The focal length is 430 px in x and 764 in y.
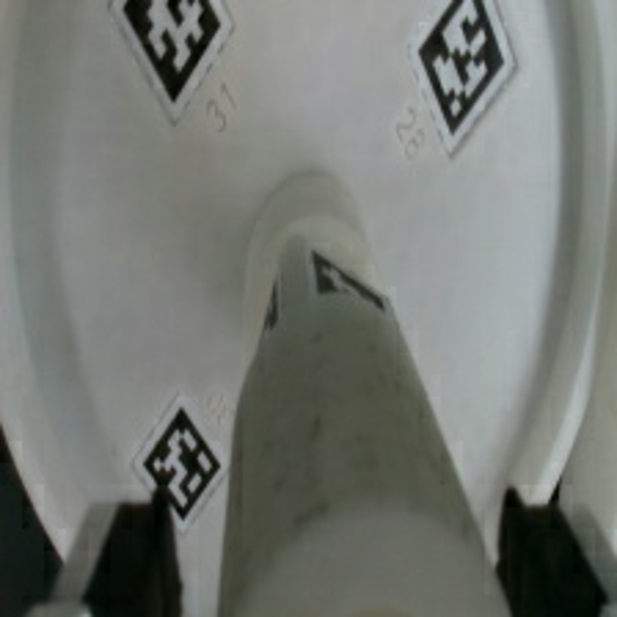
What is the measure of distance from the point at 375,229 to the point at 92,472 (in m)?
0.11

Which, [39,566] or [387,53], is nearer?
[387,53]

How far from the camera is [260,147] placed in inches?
5.55

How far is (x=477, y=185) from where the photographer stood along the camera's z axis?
15.0cm

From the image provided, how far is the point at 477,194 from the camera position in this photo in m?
0.15

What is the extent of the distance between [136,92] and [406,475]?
11.2cm

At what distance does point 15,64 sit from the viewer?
127mm

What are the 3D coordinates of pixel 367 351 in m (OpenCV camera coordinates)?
(0.010, 0.005, 0.078)

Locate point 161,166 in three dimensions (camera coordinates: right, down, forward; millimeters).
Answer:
(-49, -25, 140)

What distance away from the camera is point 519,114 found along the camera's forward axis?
0.478ft

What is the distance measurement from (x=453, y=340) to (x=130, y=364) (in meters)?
0.12

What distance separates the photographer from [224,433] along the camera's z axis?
0.16 metres

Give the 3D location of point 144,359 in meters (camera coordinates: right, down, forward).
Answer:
(-0.059, 0.011, 0.154)

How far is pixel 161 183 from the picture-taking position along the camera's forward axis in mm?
141

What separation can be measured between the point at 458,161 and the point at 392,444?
100 millimetres

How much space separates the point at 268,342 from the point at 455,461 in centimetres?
12.1

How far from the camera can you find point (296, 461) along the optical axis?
0.07 m

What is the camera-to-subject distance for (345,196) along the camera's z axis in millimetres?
145

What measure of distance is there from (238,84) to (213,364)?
0.186 feet

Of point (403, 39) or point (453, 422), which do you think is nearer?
point (403, 39)
